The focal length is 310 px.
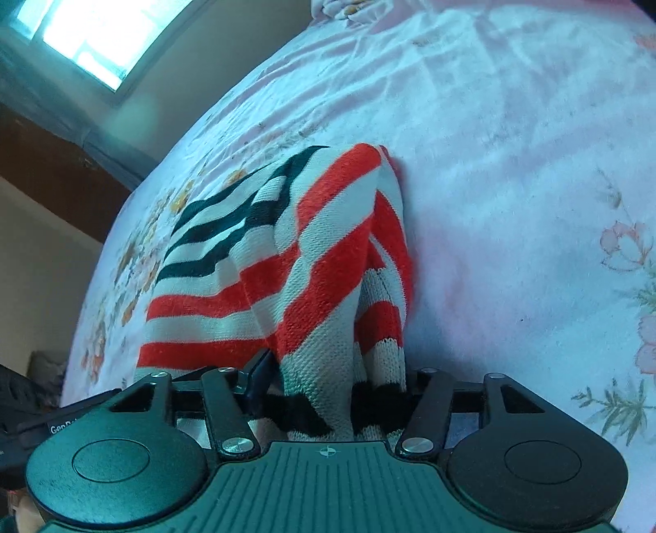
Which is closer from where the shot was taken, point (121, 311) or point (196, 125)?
point (121, 311)

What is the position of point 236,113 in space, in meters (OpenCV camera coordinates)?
(-0.185, -0.346, 0.535)

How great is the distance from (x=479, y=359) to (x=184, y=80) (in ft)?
6.235

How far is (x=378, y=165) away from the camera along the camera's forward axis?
0.433ft

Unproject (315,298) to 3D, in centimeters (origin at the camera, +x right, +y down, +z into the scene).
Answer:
(-0.4, 0.5, 10.3)

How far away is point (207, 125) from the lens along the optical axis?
686 millimetres

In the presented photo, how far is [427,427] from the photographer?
0.207ft

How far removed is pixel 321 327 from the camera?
10.0 centimetres

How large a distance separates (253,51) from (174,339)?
1.682 m

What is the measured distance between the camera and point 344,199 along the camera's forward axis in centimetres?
11.8

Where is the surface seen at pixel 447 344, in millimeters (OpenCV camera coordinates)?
(54, 27, 128)

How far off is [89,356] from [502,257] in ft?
2.583

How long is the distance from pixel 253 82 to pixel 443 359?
0.726 meters

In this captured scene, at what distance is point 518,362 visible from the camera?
104mm

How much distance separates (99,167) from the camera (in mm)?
1640

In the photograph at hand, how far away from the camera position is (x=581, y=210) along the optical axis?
0.350ft

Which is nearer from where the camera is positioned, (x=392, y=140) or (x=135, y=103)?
(x=392, y=140)

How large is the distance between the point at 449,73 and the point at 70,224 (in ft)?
10.042

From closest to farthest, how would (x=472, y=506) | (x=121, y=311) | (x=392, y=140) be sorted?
(x=472, y=506)
(x=392, y=140)
(x=121, y=311)

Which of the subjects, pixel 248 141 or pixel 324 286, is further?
pixel 248 141

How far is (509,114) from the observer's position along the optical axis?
150mm

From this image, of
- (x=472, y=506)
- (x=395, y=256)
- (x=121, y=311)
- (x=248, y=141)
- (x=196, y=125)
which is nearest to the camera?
(x=472, y=506)

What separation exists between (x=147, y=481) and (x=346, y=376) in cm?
7.0
